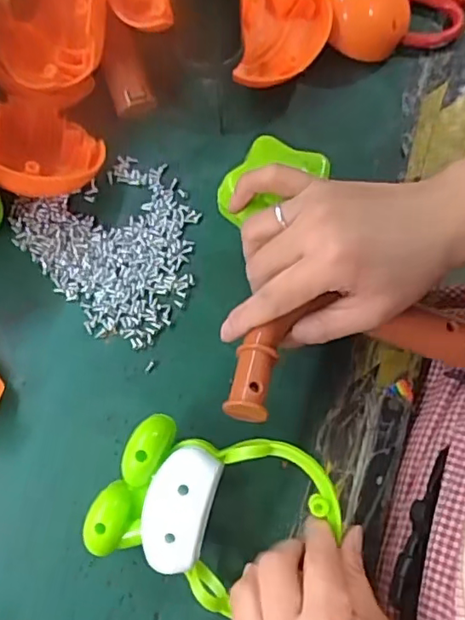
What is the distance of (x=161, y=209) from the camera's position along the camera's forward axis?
41.2 cm

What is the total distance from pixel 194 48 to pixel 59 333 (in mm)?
193

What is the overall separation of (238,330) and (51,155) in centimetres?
20.5

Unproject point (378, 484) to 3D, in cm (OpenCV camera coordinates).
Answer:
(9.0, 10.8, 34.3)

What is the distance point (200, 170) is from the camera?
424 millimetres

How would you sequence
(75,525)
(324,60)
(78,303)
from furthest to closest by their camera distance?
(324,60) > (78,303) > (75,525)

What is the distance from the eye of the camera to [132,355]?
1.221 ft

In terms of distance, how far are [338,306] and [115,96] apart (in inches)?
9.03

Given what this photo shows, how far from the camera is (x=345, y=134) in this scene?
1.481ft

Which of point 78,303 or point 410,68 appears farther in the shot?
point 410,68

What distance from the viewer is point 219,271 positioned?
0.400 meters

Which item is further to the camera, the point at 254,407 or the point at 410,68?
the point at 410,68

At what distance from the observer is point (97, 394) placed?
0.365m

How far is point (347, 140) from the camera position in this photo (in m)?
0.449

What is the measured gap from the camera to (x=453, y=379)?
1.187 ft

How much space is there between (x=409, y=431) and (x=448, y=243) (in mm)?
129

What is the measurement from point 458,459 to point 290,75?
0.288m

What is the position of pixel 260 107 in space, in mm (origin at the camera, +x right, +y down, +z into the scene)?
(20, -146, 448)

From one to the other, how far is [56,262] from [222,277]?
11.3 centimetres

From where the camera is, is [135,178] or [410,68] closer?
[135,178]

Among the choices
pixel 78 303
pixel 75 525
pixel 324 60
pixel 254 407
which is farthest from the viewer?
pixel 324 60

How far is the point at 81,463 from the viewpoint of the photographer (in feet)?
1.151

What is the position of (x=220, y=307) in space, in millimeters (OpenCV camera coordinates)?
(-9, 1, 389)
